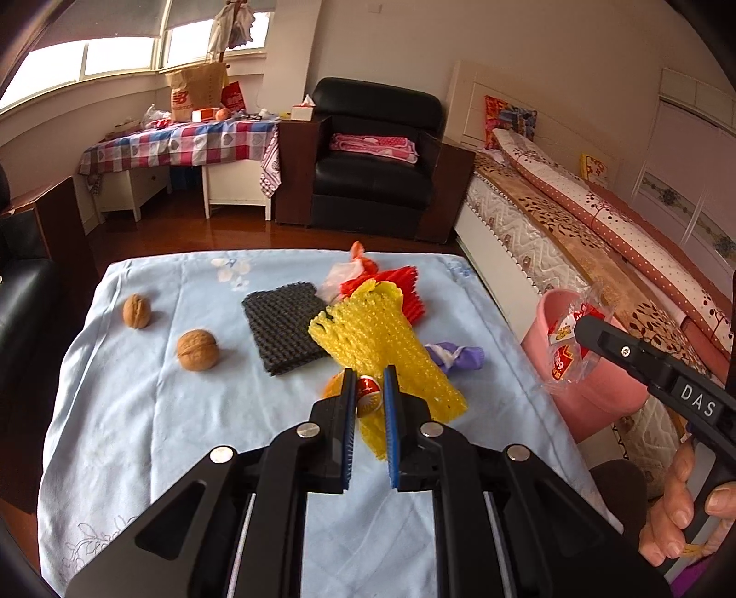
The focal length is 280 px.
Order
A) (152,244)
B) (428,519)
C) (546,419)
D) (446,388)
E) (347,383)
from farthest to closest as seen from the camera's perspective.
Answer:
(152,244) → (546,419) → (428,519) → (446,388) → (347,383)

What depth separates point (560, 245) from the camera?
68.9 centimetres

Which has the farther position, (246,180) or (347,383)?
(246,180)

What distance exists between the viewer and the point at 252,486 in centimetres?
6.3

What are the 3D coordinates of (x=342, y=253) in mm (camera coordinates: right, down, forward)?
(-33, -63, 357)

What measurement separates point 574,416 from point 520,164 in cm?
135.7

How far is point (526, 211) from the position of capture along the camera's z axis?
2.751ft

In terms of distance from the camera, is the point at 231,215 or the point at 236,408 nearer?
the point at 236,408

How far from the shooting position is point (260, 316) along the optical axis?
0.824 feet

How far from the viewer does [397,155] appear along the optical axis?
1334 millimetres

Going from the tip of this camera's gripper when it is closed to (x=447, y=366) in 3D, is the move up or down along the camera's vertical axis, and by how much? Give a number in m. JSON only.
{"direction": "down", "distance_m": 0.022}

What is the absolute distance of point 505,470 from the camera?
61 mm

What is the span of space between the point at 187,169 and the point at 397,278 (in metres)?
1.949

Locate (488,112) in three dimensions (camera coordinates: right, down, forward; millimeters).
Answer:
(761, -1222, 1389)

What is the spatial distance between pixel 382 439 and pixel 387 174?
1.285 metres

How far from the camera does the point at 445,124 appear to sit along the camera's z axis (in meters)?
1.531

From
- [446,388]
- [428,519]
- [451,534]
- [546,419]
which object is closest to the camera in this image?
[451,534]

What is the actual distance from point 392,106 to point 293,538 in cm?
182.8

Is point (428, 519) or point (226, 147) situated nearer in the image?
point (428, 519)

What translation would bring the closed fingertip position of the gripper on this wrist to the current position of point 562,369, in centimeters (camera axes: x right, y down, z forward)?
(12.3, 0.7, 1.5)

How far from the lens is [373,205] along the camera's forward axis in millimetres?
1281

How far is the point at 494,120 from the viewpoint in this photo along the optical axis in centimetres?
139.6

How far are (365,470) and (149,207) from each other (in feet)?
6.515

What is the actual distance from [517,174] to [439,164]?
44.9 cm

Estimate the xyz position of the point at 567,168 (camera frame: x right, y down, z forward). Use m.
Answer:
(1.554, -1.056, 1.631)

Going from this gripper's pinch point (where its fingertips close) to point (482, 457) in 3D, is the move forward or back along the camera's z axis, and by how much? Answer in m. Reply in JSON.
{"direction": "back", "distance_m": 0.060}

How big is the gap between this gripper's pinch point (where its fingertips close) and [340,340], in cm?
2.2
